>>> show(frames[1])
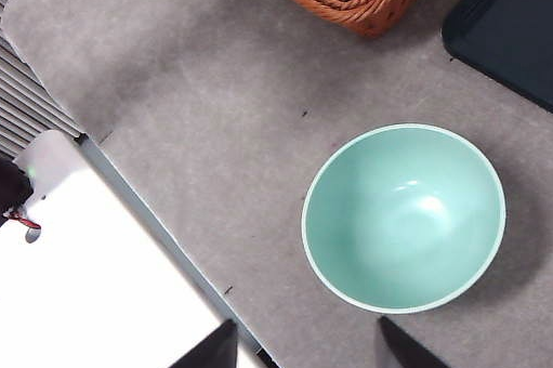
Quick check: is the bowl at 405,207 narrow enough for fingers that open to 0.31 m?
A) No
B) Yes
B
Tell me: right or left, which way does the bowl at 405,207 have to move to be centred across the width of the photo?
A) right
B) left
B
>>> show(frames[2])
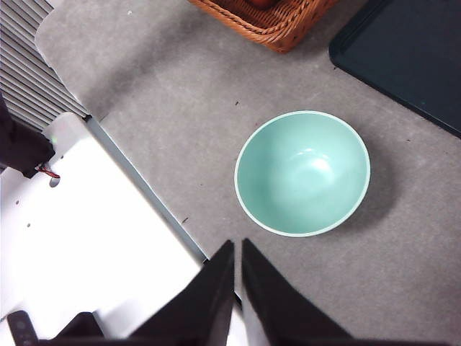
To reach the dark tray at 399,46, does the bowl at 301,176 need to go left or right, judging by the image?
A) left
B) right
B
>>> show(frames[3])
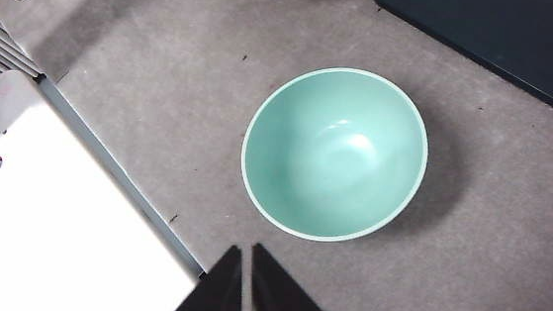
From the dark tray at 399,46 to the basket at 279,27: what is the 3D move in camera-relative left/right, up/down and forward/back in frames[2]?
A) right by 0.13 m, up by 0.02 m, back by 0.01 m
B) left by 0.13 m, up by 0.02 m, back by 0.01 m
B
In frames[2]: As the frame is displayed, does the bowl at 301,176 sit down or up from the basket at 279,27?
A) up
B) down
B
